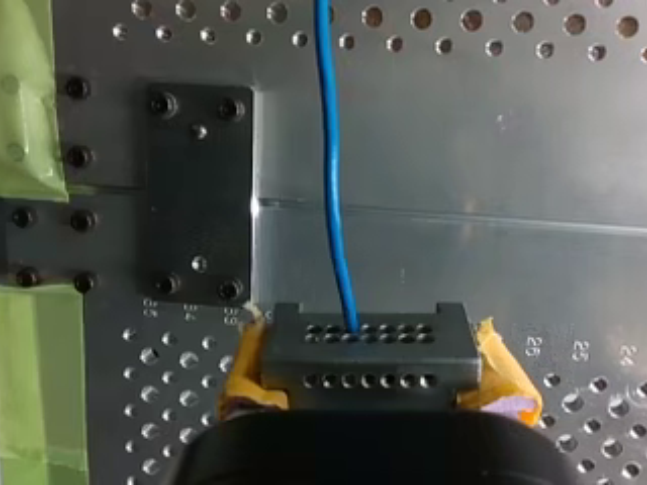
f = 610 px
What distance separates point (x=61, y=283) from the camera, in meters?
Approx. 0.303 meters.

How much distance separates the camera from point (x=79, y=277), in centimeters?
Approx. 29.7 centimeters.

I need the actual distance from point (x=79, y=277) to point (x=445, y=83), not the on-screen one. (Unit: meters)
Approx. 0.191 meters.

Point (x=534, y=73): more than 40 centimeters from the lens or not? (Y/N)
N.

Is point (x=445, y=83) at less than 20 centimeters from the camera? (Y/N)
N.

